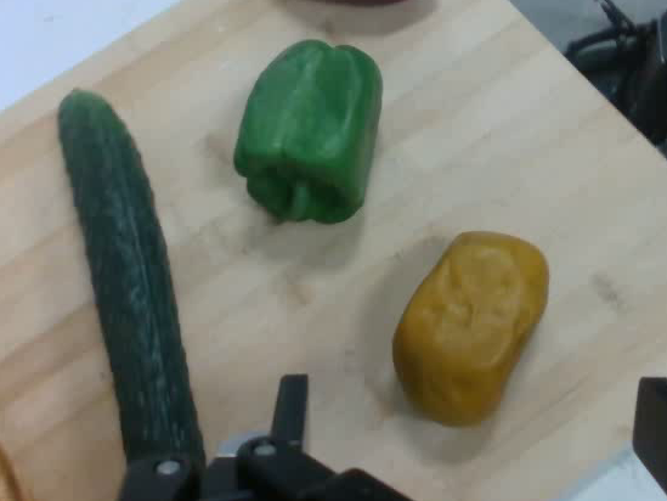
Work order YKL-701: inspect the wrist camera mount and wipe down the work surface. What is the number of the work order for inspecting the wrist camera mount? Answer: YKL-701
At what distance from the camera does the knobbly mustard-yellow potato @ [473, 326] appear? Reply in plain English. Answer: 12.8 inches from the camera.
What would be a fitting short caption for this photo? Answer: Vegetables on a wooden board
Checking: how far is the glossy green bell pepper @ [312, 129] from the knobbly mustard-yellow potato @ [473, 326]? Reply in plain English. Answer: It comes to 4.7 inches.
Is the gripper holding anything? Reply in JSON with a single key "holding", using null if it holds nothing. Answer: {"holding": null}
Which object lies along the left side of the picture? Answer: It is a long, dark green cucumber.
